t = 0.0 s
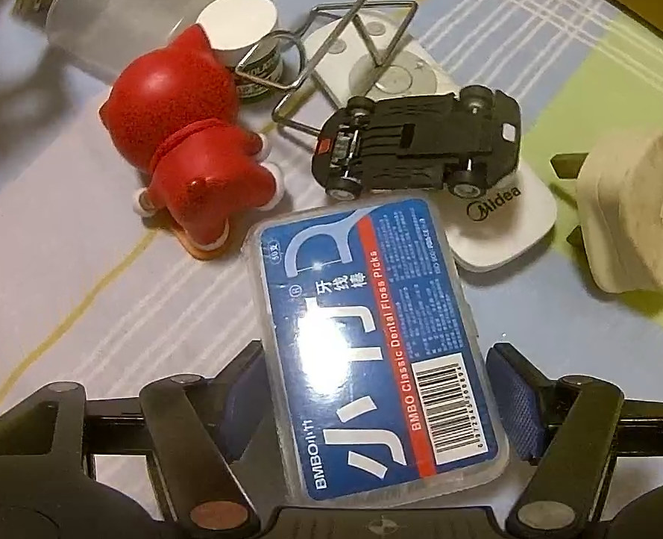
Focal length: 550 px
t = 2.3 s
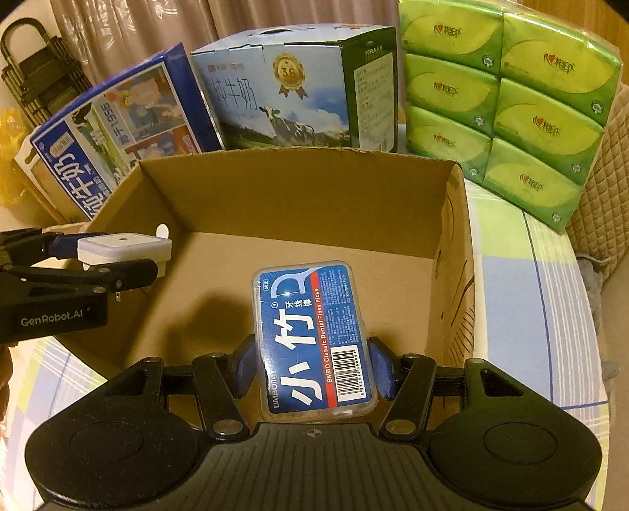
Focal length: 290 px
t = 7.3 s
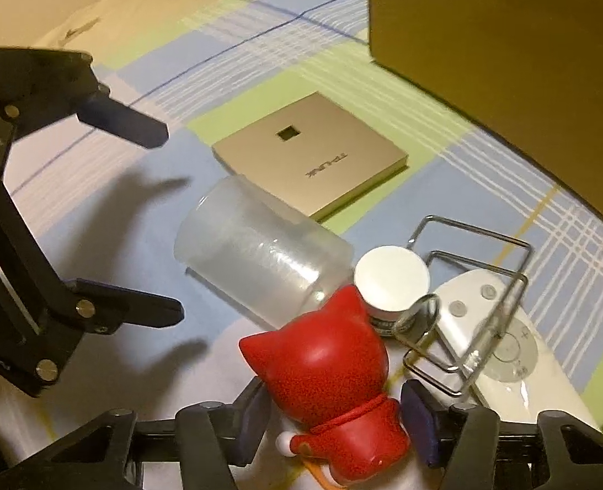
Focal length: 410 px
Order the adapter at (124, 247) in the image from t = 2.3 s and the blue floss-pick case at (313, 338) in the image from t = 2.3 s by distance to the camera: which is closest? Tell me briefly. That would be the blue floss-pick case.
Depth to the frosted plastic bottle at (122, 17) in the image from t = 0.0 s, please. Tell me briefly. 198 millimetres from the camera.
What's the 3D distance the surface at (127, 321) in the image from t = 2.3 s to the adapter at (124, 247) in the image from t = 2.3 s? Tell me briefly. My estimate is 181 millimetres.
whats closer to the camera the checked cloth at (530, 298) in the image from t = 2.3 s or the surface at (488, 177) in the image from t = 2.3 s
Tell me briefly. The nearer one is the checked cloth at (530, 298) in the image from t = 2.3 s.
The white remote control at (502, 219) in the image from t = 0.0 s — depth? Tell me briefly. Somewhere near 168 millimetres.
